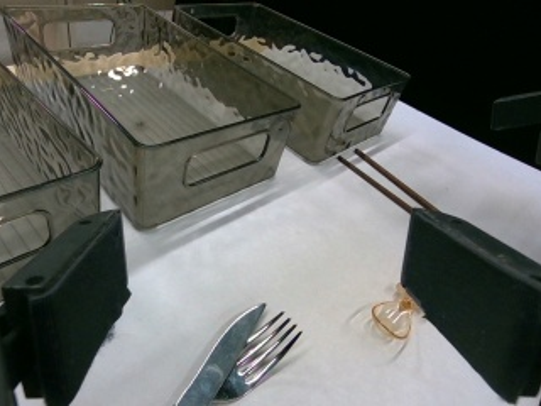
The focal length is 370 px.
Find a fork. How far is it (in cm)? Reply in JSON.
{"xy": [252, 367], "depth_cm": 21.1}
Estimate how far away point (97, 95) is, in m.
0.40
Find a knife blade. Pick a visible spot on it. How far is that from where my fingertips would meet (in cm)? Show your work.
Where the fingertips would meet: at (267, 227), depth ≈ 11.4 cm
Knife blade: at (203, 388), depth ≈ 19.4 cm
Forward = object depth - fingertip depth = 19.4 - 11.4 = 8.0 cm
Right of the fingertips ≈ -2.7 cm
Down from the fingertips ≈ 9.1 cm
Distance = √(forward² + right² + down²) = √(8.0² + (-2.7)² + 9.1²) = 12.4 cm
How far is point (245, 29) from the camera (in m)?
0.57
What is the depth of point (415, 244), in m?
0.09
